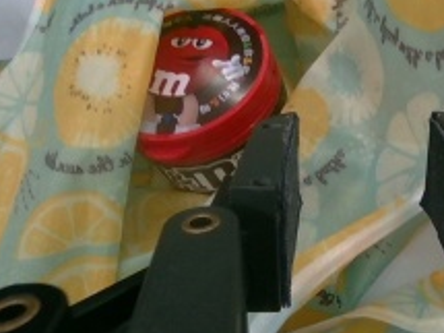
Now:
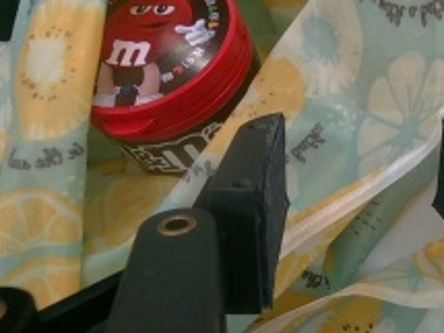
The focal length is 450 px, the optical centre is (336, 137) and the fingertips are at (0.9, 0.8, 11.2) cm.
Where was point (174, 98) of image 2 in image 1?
[210, 129]
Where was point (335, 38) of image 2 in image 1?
[358, 74]
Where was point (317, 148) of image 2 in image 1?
[338, 172]
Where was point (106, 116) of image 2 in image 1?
[147, 142]
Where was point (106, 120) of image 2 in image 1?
[147, 146]
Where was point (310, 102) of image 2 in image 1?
[334, 130]
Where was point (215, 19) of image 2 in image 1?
[249, 56]
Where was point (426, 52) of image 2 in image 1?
[440, 93]
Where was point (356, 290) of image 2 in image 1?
[366, 312]
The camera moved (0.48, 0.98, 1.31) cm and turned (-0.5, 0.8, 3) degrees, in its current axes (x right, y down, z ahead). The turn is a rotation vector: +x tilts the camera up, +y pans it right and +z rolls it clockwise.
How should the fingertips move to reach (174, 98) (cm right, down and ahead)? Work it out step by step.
Match in image 1: (210, 129)
Lens distortion: small
Without the rotation = (210, 129) rotated by (0.5, -0.8, -3) degrees = (203, 132)
Disparity in y = 132 - 98 = 34 px
Pixels from centre = 132 - 137 = -5 px
Depth = (focal length * move down - pixels from centre * move ahead) / disparity = (450 * 0.98 - (-5) * 1.31) / 34 = (441 - (-6.55)) / 34 = 447.55 / 34 = 13.2 cm
Right of the camera = (x - centre x) * depth / focal length = (174 - 336) * 13.2 / 450 = -4.8 cm
Down from the camera = (y - centre y) * depth / focal length = (98 - 137) * 13.2 / 450 = -1.1 cm
From the fingertips = (right, down, depth) - fingertips = (-4.8, -1.1, 13.2) - (0.9, 0.8, 11.2) = (-5.7, -1.9, 2.0) cm
Between the fingers? no
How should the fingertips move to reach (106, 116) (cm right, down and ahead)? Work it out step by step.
Match in image 1: (147, 142)
Lens distortion: small
Without the rotation = (147, 142) rotated by (0.5, -0.8, -3) degrees = (140, 148)
Disparity in x = 140 - 106 = 34 px
Pixels from centre = 140 - 336 = -196 px
Depth = (focal length * move right - pixels from centre * move ahead) / disparity = (450 * 0.48 - (-196) * 1.31) / 34 = (216 - (-256.76)) / 34 = 472.76 / 34 = 13.9 cm
Right of the camera = (x - centre x) * depth / focal length = (106 - 336) * 13.9 / 450 = -7.1 cm
Down from the camera = (y - centre y) * depth / focal length = (116 - 137) * 13.9 / 450 = -0.6 cm
From the fingertips = (right, down, depth) - fingertips = (-7.1, -0.6, 13.9) - (0.9, 0.8, 11.2) = (-8.0, -1.4, 2.7) cm
Between the fingers? no
